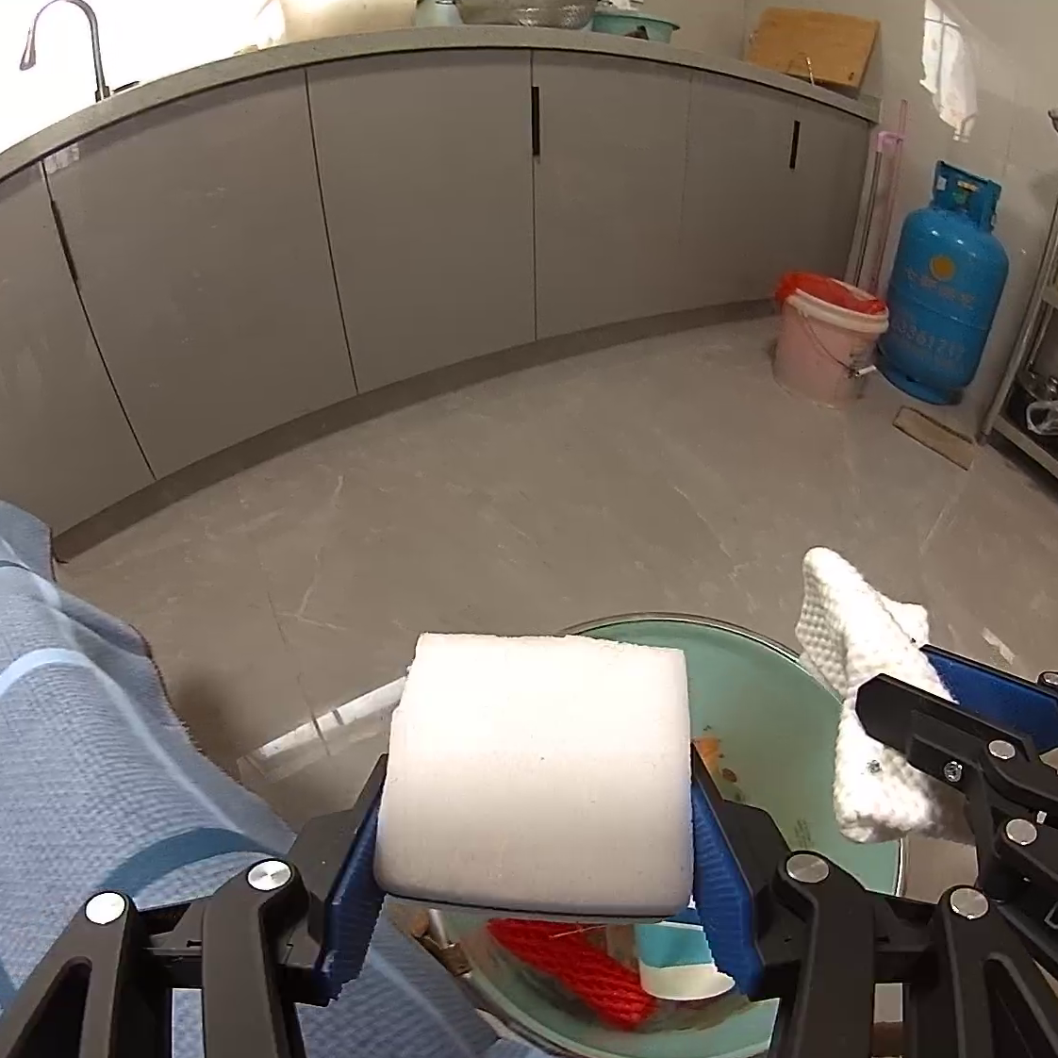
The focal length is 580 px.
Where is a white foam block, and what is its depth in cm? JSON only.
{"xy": [539, 756], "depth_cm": 10.1}
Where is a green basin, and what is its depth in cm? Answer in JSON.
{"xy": [754, 697], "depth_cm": 29.7}
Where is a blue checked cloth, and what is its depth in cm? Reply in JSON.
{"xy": [42, 761], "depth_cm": 12.7}
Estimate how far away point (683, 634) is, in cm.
29.0
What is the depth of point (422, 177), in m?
0.777
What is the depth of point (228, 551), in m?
0.892
